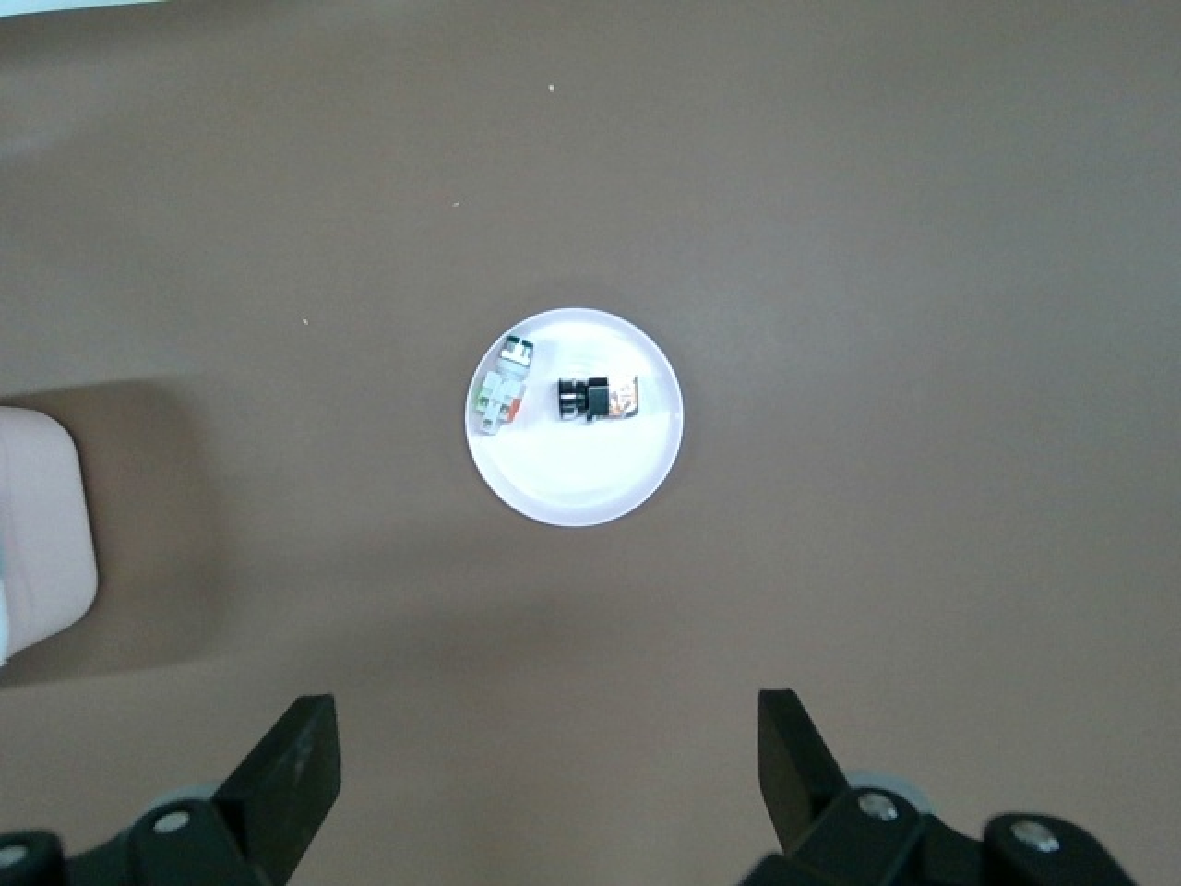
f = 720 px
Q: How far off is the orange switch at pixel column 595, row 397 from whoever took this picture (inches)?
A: 23.5 inches or so.
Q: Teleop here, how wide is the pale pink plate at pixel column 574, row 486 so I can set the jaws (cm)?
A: 18.7 centimetres, roughly.
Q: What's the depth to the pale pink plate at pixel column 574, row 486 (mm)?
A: It's 624 millimetres away.
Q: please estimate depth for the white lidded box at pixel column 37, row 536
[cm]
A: About 55.2 centimetres.
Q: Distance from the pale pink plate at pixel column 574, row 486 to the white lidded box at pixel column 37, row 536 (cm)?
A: My estimate is 42.5 centimetres.
